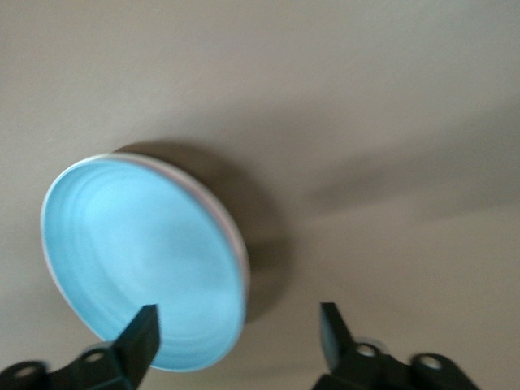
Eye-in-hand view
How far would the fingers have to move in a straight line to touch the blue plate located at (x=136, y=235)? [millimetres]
153
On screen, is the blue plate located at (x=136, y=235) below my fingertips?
no
